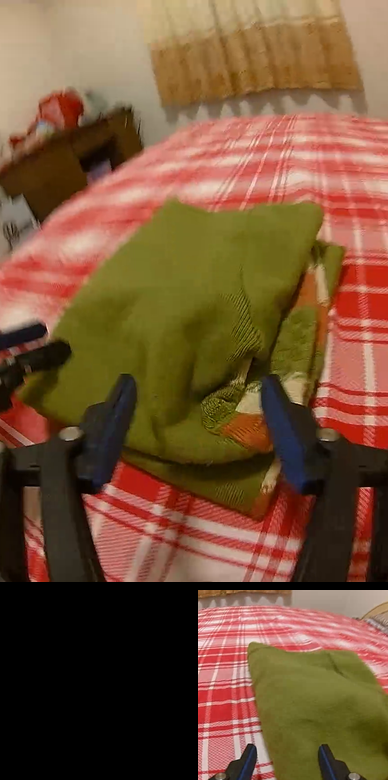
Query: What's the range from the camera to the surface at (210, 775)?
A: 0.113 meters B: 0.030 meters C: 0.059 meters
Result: A: 0.113 meters
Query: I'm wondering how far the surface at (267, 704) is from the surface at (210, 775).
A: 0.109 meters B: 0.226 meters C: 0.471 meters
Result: A: 0.109 meters
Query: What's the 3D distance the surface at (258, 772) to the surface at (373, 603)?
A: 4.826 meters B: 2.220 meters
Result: B: 2.220 meters
